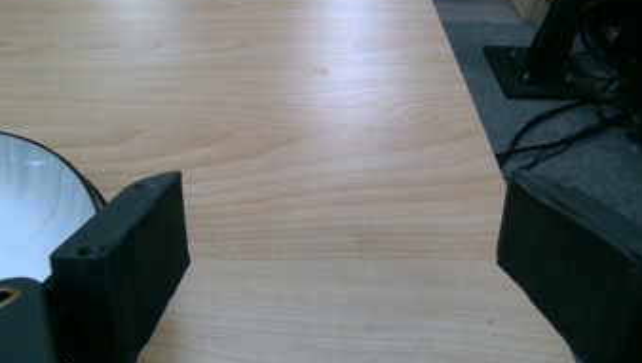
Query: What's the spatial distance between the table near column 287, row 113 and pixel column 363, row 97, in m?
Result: 0.049 m.
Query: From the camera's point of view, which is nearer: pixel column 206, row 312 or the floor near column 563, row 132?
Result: Pixel column 206, row 312.
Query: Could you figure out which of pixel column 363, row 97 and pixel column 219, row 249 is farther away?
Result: Pixel column 363, row 97.
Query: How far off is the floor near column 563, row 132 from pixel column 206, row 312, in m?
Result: 1.314 m.
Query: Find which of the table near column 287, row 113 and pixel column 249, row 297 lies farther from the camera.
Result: The table near column 287, row 113.
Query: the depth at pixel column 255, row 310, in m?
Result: 0.168 m.
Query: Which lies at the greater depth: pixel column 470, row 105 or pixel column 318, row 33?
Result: Pixel column 318, row 33.
